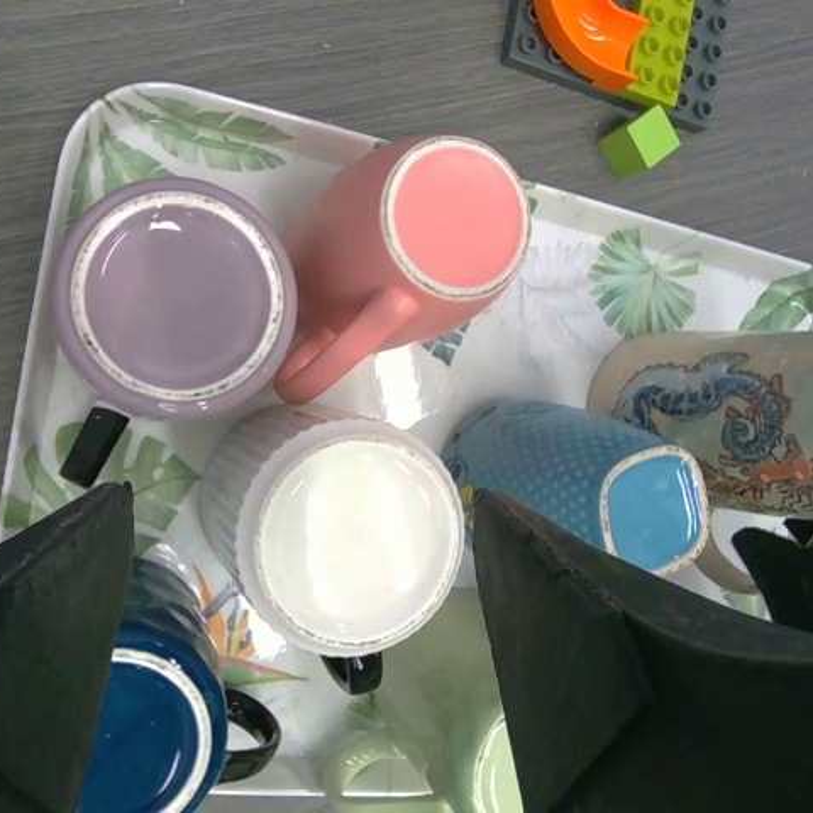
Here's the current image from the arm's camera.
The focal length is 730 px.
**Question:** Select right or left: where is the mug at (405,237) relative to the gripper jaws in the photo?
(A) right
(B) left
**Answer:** A

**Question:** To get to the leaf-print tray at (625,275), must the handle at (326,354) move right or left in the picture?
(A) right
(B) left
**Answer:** A

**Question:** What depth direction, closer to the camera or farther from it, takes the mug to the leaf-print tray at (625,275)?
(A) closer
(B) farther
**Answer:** B

